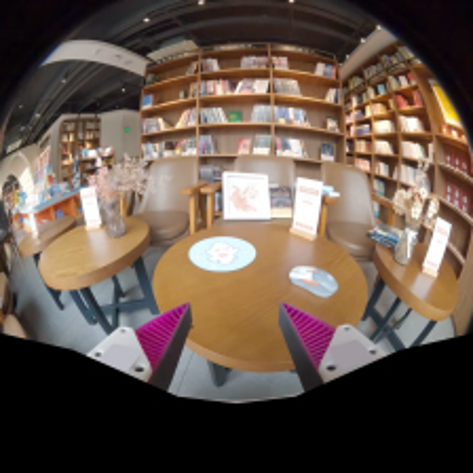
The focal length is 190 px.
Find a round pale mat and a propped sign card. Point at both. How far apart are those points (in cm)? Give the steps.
Round pale mat: at (222, 254), depth: about 54.0 cm
Propped sign card: at (248, 199), depth: about 110.8 cm
Gap across the image: about 29.6 cm
Depth gap = 110.8 - 54.0 = 56.8 cm
Total distance = sqrt(gap across the image^2 + depth gap^2) = sqrt(29.6^2 + 56.8^2) = 64.0 cm
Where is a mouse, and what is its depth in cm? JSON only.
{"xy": [313, 279], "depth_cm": 38.7}
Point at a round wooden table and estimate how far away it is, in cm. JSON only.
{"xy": [212, 307], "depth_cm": 34.8}
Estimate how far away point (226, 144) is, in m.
2.186
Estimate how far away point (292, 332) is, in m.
0.108
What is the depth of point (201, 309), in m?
0.341
